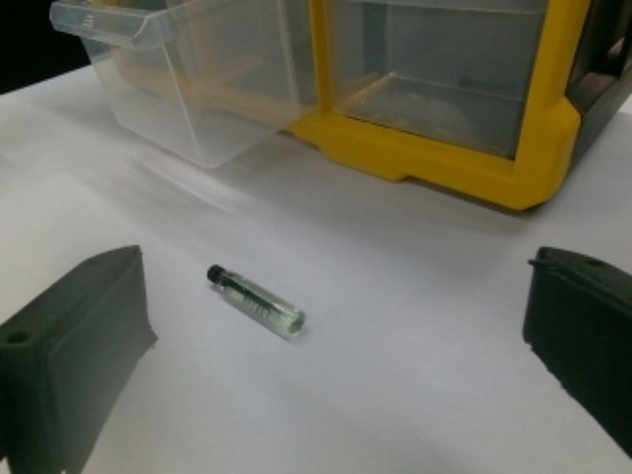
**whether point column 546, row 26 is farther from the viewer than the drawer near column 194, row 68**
no

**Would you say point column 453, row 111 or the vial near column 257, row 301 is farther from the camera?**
Looks like point column 453, row 111.

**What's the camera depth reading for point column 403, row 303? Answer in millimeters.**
178 mm.

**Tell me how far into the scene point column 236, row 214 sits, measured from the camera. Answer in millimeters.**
Depth: 237 mm.

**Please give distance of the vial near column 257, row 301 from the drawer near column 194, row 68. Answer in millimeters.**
roughly 112 mm

